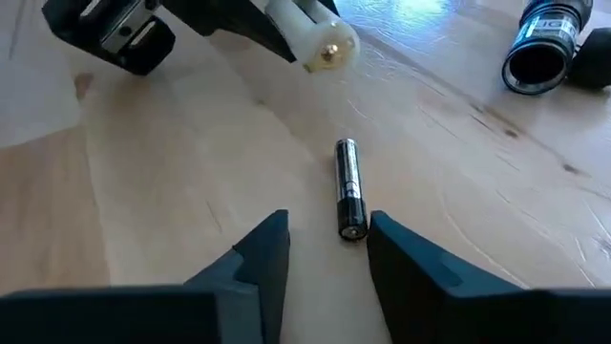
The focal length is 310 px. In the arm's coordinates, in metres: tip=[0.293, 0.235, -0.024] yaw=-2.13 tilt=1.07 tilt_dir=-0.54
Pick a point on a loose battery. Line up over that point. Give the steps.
Loose battery: pixel (349, 187)
Spot straight below the gripper: (335, 225)
Gap right in the image ~ 0.005 m
Gap up in the image ~ 0.010 m
Image right, in the arm's axes = (cos(yaw), sin(yaw)) = (cos(-2.13), sin(-2.13)) = (-0.531, -0.848)
Image up, in the arm's axes = (-sin(yaw), cos(yaw)) = (0.848, -0.531)
Move = gap right * image right + gap up * image up = 0.005 * (-0.531, -0.848) + 0.010 * (0.848, -0.531) = (0.006, -0.010) m
Target = tip + move = (0.293, 0.235) + (0.006, -0.010) = (0.299, 0.225) m
Length of the move = sqrt(0.006**2 + (-0.010)**2) = 0.012 m
Lined up before the move (within 0.02 m)? 0.012 < 0.02, so yes
